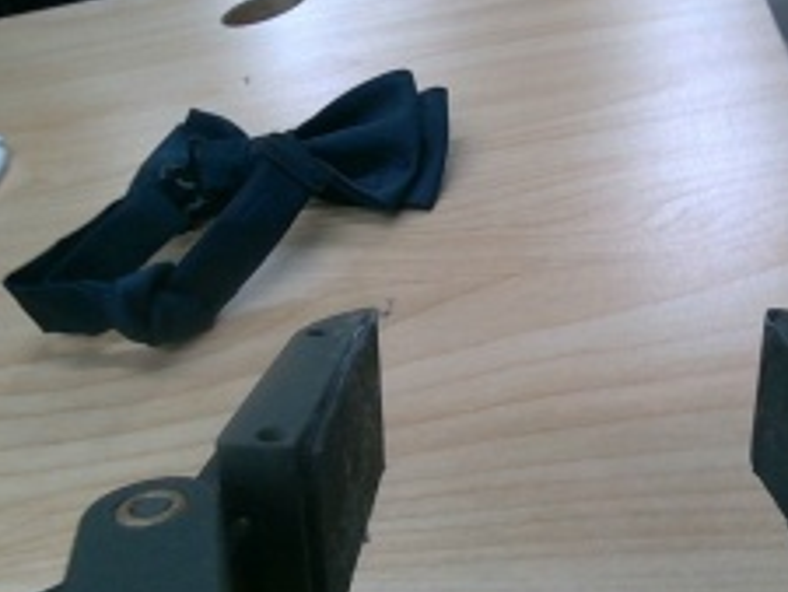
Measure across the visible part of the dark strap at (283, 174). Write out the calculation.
Actual size: about 14.0 cm
Edges: (29, 314), (440, 89)
Apparent size = sqrt((440 - 29)^2 + (314 - 89)^2) = 469 px
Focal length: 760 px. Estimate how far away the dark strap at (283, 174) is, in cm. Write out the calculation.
Distance = focal length * actual size / apparent size = 760 * 14.0 / 469 = 22.7 cm
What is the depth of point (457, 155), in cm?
25.6
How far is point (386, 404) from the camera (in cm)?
18.1
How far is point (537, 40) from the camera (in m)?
0.31
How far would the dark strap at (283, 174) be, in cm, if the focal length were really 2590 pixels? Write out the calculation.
Distance = focal length * actual size / apparent size = 2590 * 14.0 / 469 = 77.3 cm
